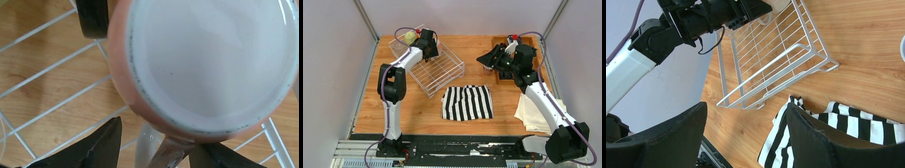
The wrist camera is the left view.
The pale pink mug at pixel (209, 44) closer than 2.3 inches to the fingertips? Format: JSON

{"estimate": false}

